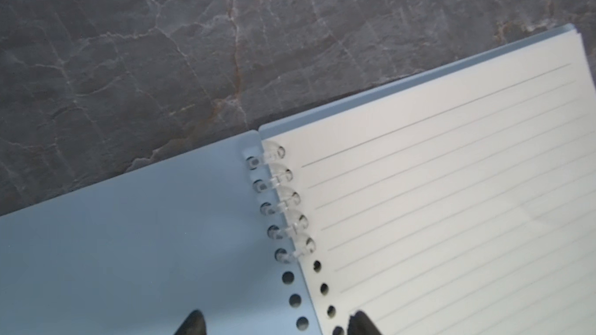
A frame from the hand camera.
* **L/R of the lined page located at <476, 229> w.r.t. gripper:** right
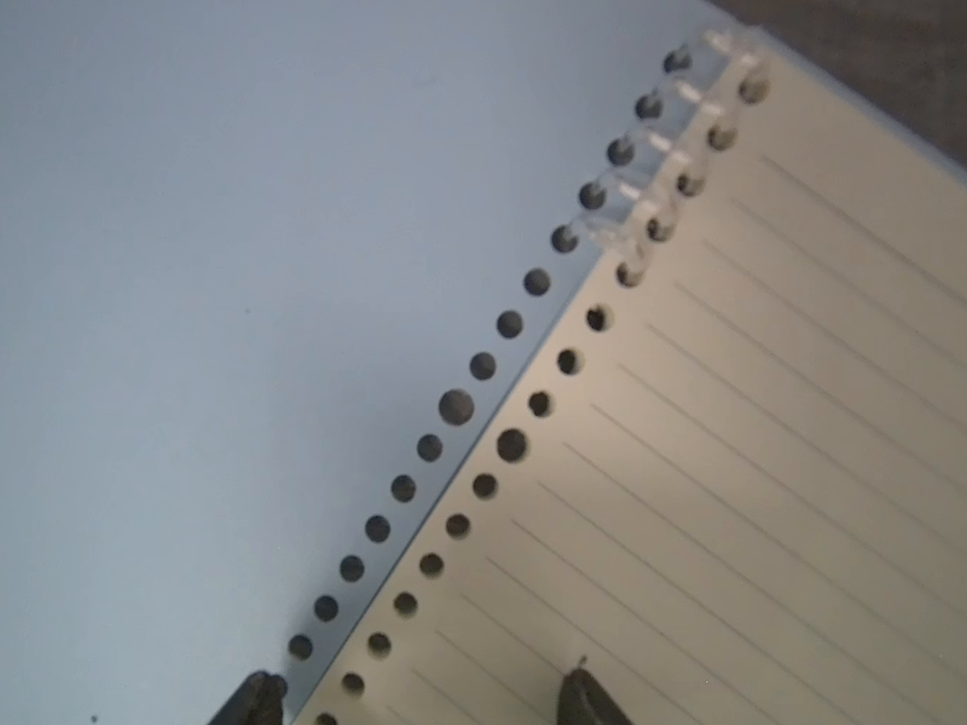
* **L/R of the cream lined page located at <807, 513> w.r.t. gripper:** right
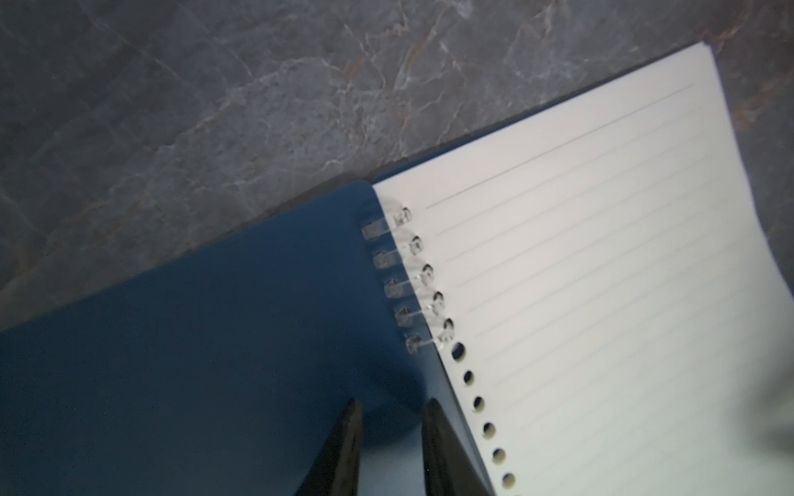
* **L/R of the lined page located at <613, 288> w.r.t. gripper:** right
